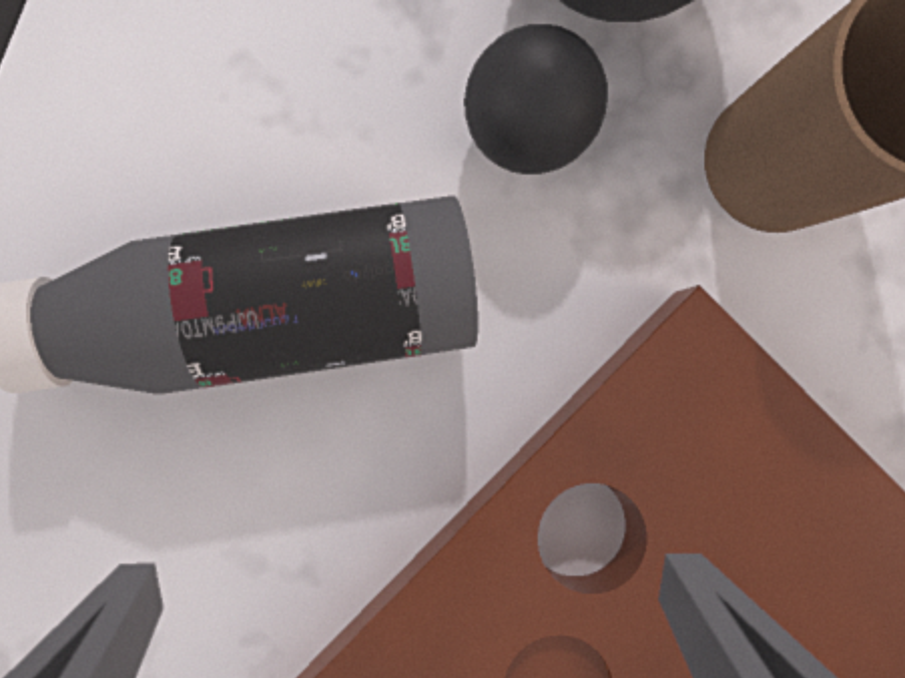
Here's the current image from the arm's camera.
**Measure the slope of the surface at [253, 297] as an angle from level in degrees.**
4 degrees

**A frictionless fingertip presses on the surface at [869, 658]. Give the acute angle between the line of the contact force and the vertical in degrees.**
0 degrees

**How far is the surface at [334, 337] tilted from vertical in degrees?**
48 degrees

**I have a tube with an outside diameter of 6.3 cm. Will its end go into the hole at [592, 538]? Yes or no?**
no

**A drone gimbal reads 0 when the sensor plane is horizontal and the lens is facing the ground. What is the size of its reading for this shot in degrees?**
7 degrees

